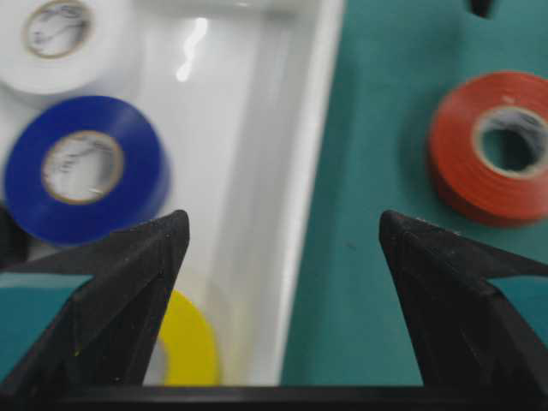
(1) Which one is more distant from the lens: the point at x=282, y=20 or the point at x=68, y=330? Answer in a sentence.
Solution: Of the point at x=282, y=20 and the point at x=68, y=330, the one sitting further away is the point at x=282, y=20.
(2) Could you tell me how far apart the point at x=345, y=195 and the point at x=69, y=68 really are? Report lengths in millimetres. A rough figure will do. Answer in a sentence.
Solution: The point at x=345, y=195 and the point at x=69, y=68 sit about 150 mm from each other.
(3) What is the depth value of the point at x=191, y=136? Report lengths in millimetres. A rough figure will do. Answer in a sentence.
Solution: The point at x=191, y=136 appears at a camera distance of 277 mm.
